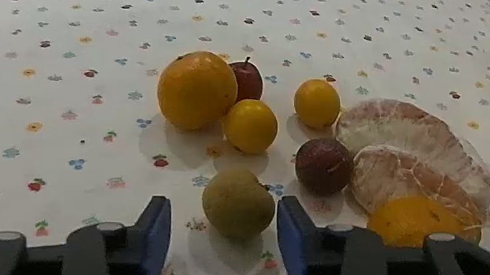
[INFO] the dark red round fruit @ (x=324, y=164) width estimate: 26 mm
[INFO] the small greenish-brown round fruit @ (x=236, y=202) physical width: 28 mm
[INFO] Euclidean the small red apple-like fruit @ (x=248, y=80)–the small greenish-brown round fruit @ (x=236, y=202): 87 mm
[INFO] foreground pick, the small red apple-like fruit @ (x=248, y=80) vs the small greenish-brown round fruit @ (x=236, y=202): The small greenish-brown round fruit
